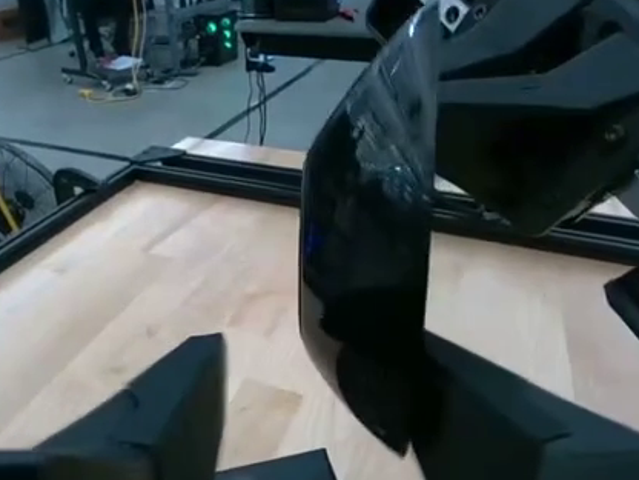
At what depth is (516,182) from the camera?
0.559 feet

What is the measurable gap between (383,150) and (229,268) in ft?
1.424

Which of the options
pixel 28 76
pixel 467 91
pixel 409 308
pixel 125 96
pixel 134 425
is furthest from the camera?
pixel 28 76

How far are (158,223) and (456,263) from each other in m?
0.339

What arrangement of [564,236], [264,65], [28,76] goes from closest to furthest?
[564,236]
[264,65]
[28,76]

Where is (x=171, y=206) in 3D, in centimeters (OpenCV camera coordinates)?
(-19.0, -4.2, 61.8)

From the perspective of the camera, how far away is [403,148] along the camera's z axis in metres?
0.086

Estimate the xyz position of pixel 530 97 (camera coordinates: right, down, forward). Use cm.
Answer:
(5.7, -3.9, 14.4)

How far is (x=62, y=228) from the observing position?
55.7cm

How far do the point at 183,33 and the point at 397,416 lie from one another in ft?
17.762

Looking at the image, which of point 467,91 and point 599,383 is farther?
point 599,383

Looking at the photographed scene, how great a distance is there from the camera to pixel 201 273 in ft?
1.637

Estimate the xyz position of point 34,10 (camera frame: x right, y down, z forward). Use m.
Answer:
(-3.137, -2.540, 5.151)

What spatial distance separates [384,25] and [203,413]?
20.5 centimetres

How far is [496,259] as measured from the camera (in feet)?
1.801

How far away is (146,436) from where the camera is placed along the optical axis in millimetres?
58

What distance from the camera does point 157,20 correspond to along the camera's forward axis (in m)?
4.730

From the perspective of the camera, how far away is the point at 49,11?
16.991 ft

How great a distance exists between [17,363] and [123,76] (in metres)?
4.525

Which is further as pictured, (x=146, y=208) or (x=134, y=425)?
(x=146, y=208)

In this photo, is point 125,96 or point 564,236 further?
point 125,96

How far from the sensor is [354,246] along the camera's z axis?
0.091m

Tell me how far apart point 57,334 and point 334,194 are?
40.0 cm
